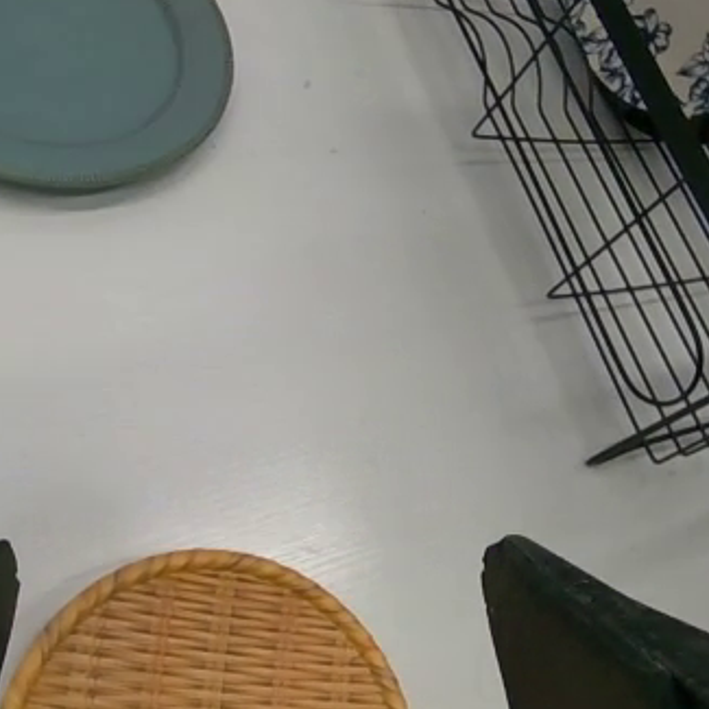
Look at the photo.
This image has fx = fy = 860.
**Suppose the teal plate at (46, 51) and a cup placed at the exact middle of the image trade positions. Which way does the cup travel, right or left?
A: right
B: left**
B

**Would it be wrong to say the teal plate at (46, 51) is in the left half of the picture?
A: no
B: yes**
A

